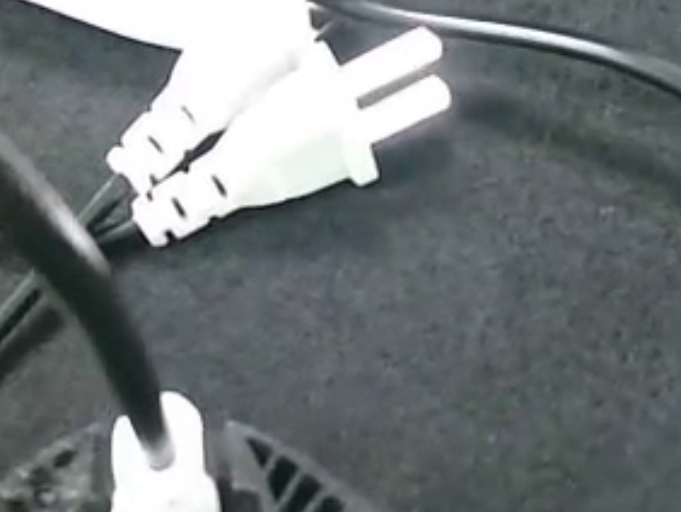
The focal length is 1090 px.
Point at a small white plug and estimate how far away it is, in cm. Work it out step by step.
Pixel: (305, 138)
Endpoints: (219, 219), (435, 37)
Size in pixels = √((435 − 219)² + (219 − 37)²) = 282 px
Real size ≈ 4.3 cm
Distance = focal length × real size / size in pixels = 1090 × 4.3 / 282 = 16.6 cm
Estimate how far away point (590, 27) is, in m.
0.187
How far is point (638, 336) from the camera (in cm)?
16.6
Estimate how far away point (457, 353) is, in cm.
16.6
